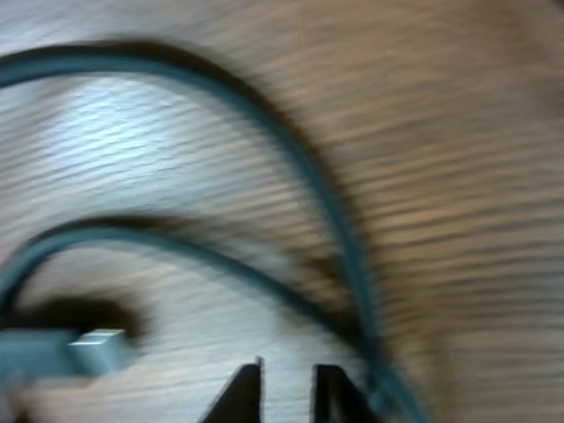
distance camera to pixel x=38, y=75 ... 3.8 in
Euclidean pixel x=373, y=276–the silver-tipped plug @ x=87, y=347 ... 2.8 in
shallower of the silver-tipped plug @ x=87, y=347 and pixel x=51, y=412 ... the silver-tipped plug @ x=87, y=347
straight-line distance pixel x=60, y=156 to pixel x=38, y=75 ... 0.7 in
